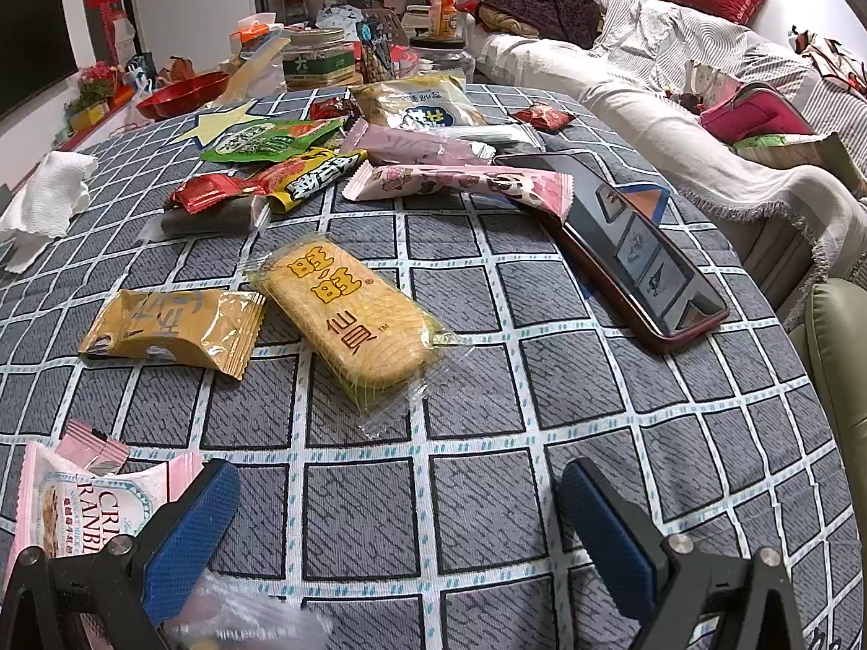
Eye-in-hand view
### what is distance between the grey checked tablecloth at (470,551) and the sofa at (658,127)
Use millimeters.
Roughly 1230 mm.

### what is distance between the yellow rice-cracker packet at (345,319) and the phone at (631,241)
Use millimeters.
Roughly 155 mm.

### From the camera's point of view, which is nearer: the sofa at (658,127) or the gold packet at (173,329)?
The gold packet.

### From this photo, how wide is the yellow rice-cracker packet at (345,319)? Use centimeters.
Roughly 3.7 cm.

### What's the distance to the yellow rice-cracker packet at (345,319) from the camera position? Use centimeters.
Roughly 13.4 cm.

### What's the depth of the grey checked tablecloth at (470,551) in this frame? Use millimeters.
Roughly 100 mm.

